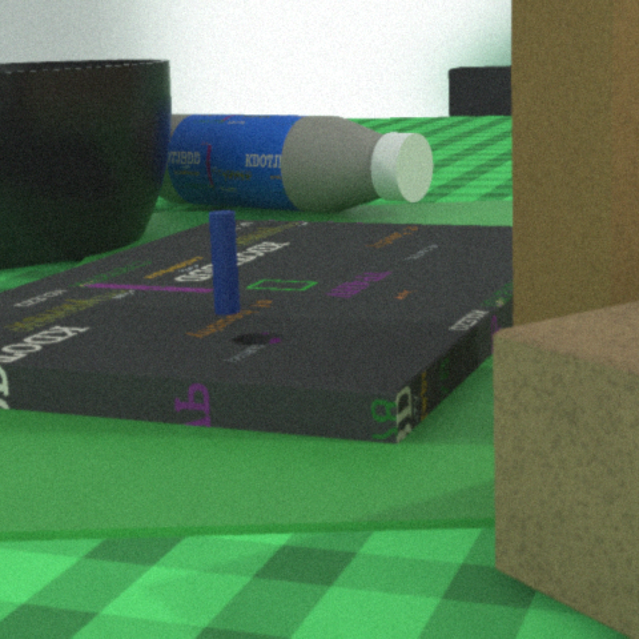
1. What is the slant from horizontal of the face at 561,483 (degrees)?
90 degrees
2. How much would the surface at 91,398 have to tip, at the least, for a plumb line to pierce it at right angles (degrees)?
90 degrees
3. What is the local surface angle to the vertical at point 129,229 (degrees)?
28 degrees
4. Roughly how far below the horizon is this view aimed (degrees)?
13 degrees
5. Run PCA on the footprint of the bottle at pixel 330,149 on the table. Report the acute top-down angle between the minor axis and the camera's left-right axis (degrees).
53 degrees
